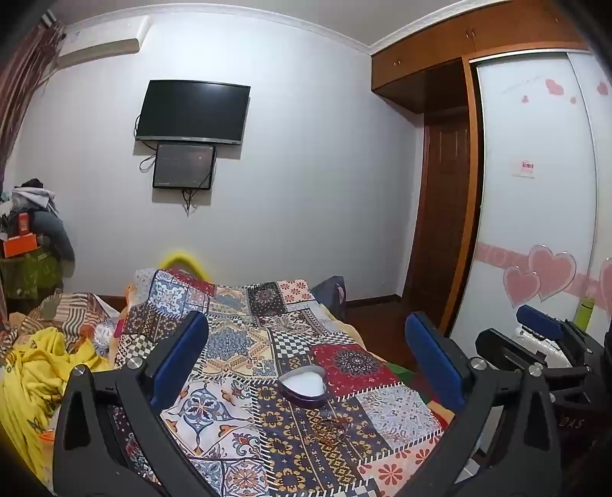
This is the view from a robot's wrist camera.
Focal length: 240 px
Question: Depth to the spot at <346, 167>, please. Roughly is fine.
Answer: about 1.8 m

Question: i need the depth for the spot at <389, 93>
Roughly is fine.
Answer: about 1.7 m

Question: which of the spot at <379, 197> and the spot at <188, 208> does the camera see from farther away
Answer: the spot at <379, 197>

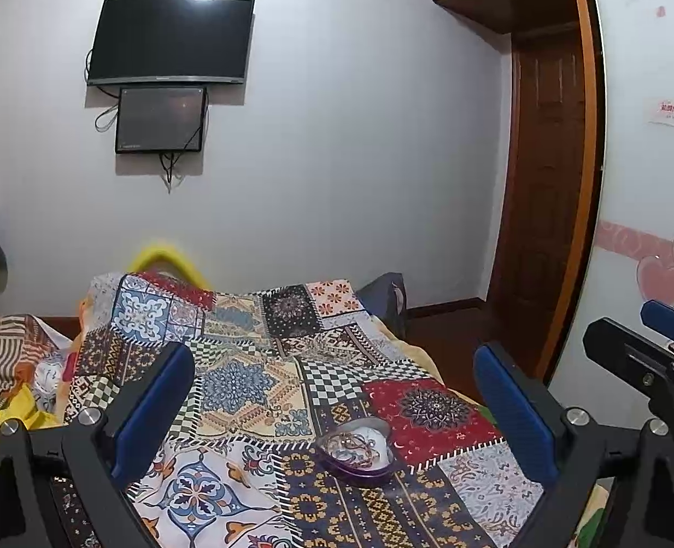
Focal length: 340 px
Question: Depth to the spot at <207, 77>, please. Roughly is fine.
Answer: about 1.2 m

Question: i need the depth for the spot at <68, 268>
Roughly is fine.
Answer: about 1.2 m

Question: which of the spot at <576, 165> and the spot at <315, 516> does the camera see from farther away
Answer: the spot at <576, 165>

